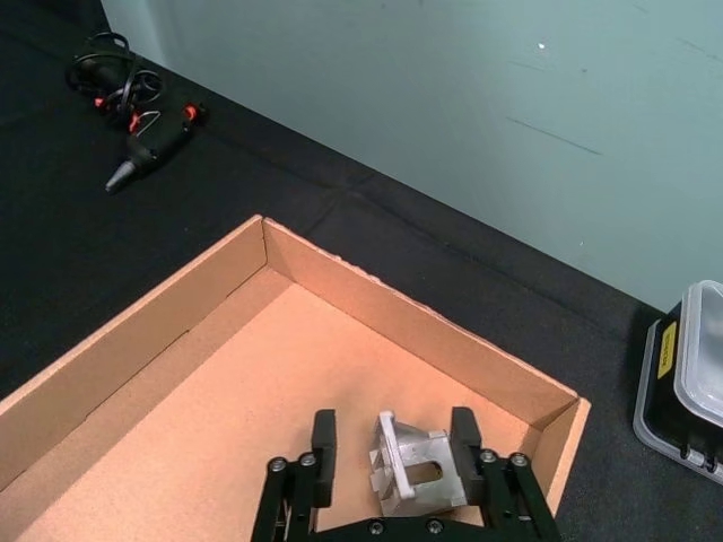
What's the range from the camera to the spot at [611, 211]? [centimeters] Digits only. 55.4
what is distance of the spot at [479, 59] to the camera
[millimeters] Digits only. 539
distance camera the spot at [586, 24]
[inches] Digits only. 17.9
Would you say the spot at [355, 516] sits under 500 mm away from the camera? Yep
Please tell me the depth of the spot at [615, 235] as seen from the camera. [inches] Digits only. 22.5
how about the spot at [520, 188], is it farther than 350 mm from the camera Yep
